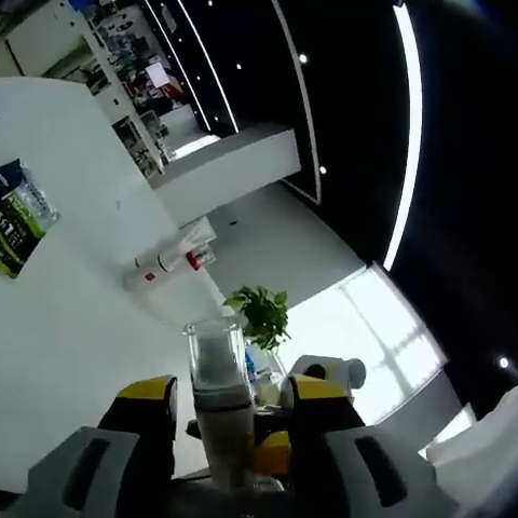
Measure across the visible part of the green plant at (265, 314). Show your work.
Real size ~ 32.6 cm
Opposite edges: (248, 287), (280, 337)
Size in pixels = sqrt((280 - 248)**2 + (337 - 287)**2) = 59 px
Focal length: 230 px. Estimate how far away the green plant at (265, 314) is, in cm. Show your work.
Distance from the camera = focal length * real size / size in pixels = 230 * 32.6 / 59 = 127.1 cm
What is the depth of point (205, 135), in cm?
505.9
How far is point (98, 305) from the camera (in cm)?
27.0
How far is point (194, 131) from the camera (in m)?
5.112
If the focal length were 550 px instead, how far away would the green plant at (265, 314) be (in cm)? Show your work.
Distance from the camera = focal length * real size / size in pixels = 550 * 32.6 / 59 = 303.9 cm
